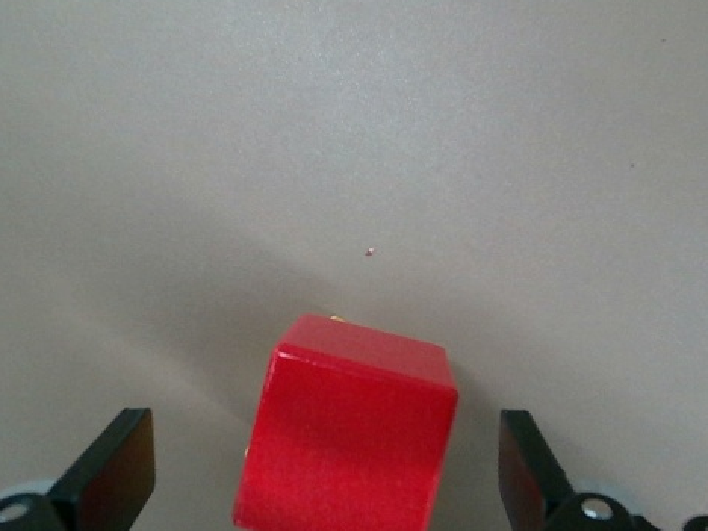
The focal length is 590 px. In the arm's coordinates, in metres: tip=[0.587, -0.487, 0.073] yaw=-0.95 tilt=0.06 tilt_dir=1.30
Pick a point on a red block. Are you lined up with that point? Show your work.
Red block: pixel (347, 457)
Spot straight below the gripper: (328, 423)
Offset right in the image ~ 0.006 m
Offset up in the image ~ -0.008 m
Image right, in the arm's axes = (cos(yaw), sin(yaw)) = (cos(-0.95), sin(-0.95)) = (0.582, -0.813)
Image up, in the arm's axes = (-sin(yaw), cos(yaw)) = (0.813, 0.582)
Move = offset right * image right + offset up * image up = 0.006 * (0.582, -0.813) + (-0.008) * (0.813, 0.582) = (-0.003, -0.010) m
Goal = tip + move = (0.587, -0.487) + (-0.003, -0.010) = (0.584, -0.497) m
Distance to move = sqrt((-0.003)**2 + (-0.010)**2) = 0.010 m
Lined up (within 0.02 m)? 0.010 < 0.02, so yes
